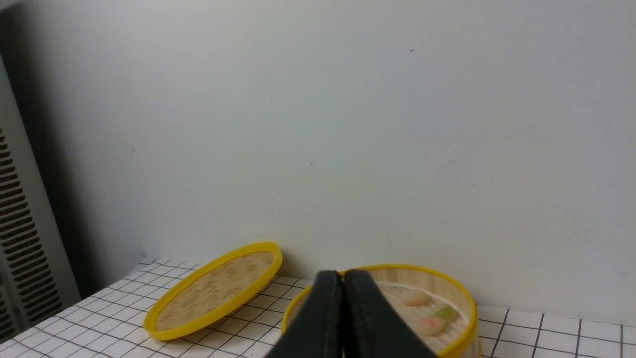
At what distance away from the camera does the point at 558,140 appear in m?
0.570

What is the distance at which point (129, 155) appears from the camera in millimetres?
1027

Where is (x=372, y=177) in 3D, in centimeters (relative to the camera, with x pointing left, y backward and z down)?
(-7.2, -72.4, -1.6)

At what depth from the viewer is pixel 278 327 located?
0.728 m

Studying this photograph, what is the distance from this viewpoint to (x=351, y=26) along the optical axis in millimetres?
657

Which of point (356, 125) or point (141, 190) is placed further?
point (141, 190)

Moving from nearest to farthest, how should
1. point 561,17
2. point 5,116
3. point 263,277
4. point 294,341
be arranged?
point 294,341
point 561,17
point 263,277
point 5,116

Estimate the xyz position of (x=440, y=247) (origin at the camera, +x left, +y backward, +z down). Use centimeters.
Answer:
(-17.6, -70.5, 9.5)

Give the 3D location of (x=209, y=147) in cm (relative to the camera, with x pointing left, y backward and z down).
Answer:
(23.3, -89.1, -7.7)

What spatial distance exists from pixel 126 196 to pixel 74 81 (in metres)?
0.287

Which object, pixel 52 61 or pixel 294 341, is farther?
pixel 52 61

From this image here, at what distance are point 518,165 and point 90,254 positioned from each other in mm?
1161

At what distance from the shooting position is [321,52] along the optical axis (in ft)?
2.282

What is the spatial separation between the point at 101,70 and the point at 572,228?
0.948m

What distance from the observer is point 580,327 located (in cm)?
61.3

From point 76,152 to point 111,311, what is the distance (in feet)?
1.512

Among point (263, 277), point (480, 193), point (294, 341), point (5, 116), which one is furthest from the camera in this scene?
point (5, 116)

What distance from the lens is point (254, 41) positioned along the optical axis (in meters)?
0.752

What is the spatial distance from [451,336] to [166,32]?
717 mm

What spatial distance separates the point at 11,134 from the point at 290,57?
76.4 cm

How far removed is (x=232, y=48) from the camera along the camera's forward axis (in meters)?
0.780

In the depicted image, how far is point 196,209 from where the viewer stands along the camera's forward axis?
974 millimetres

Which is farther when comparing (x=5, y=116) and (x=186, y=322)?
(x=5, y=116)
